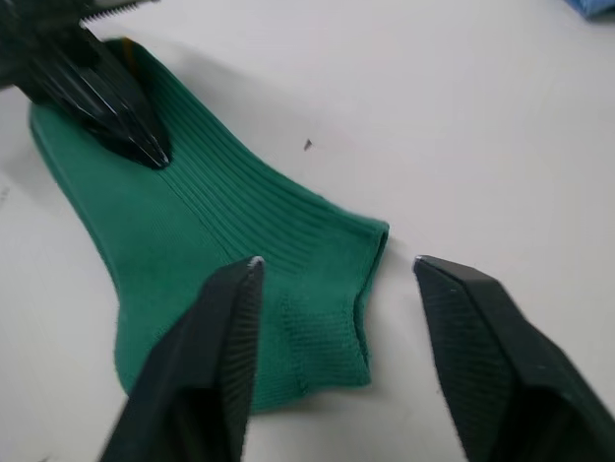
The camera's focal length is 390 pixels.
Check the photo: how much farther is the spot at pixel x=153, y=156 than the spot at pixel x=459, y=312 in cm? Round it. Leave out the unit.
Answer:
10
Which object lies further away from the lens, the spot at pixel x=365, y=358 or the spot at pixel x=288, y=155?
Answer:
spot at pixel x=288, y=155
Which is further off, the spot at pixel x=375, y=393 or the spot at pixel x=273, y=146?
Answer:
spot at pixel x=273, y=146
